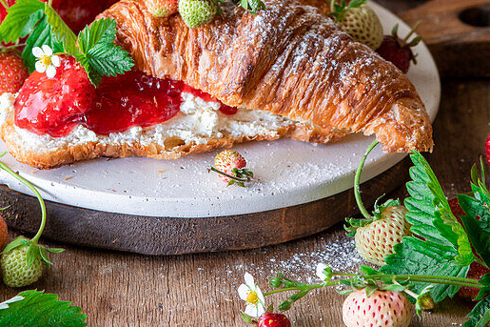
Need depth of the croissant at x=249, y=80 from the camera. 678 mm.
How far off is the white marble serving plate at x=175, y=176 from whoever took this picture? 694 mm.
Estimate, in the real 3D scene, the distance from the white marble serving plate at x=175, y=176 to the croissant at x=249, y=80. 54 mm.
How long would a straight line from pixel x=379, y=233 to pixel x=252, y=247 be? 55 mm.
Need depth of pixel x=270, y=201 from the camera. 685 mm.
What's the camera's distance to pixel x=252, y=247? 693 mm.
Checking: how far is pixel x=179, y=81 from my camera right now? 703 mm.
